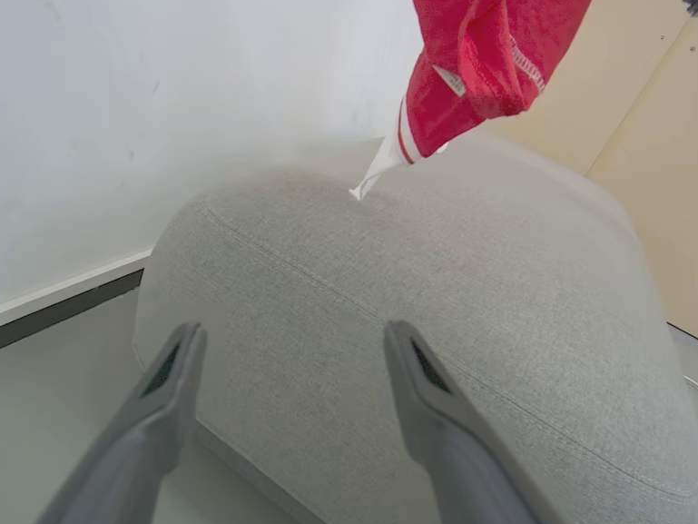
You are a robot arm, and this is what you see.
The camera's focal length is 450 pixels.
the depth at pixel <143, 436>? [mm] 69 mm
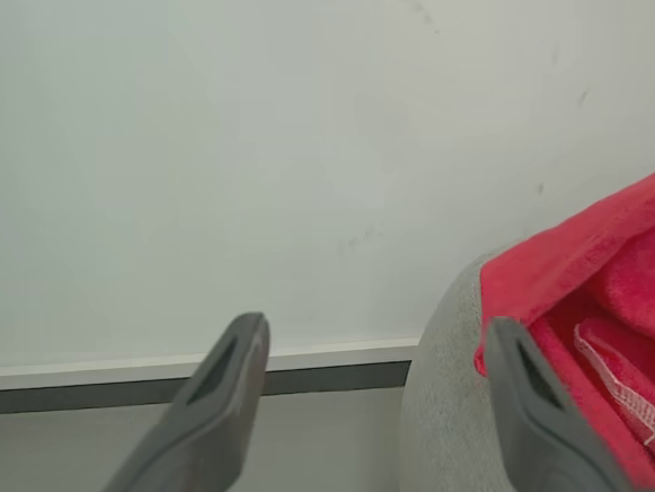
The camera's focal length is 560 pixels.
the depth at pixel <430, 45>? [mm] 489 mm
